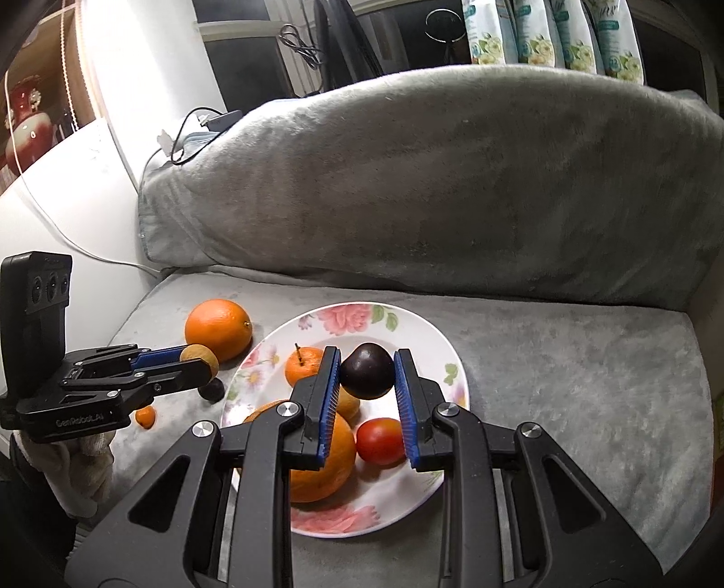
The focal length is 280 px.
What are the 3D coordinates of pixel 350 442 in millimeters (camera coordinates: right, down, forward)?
(-7, 87, 138)

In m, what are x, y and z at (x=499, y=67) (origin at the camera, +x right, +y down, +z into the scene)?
(0.092, -0.148, 0.128)

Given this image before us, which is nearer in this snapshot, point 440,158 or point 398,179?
point 440,158

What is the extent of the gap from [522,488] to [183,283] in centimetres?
53.5

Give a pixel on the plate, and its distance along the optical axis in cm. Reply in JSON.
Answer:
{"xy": [435, 344], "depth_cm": 18.5}

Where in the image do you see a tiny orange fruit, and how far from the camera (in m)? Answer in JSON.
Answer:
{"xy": [146, 416], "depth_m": 0.209}

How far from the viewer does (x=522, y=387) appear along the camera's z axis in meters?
0.165

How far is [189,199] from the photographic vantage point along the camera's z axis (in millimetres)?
320

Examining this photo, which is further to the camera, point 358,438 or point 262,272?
point 262,272

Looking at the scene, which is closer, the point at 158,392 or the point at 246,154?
the point at 158,392

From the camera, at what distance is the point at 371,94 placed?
170mm

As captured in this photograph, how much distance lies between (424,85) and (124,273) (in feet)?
1.958

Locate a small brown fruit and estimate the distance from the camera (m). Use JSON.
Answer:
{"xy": [351, 405], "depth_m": 0.177}

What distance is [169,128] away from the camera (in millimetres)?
299

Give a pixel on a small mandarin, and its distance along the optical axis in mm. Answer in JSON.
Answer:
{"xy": [304, 365], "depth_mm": 195}

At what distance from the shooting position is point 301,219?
26.1cm

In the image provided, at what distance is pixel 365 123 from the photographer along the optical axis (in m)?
0.183

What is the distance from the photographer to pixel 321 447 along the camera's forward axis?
6.7cm

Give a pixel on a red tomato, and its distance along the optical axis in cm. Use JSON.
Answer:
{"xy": [380, 441], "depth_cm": 14.1}

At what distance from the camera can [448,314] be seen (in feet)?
0.785

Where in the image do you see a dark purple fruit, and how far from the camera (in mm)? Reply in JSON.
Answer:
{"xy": [367, 372], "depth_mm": 109}

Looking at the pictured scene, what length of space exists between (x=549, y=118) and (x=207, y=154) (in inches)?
13.46

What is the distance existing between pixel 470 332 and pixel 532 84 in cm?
19.6
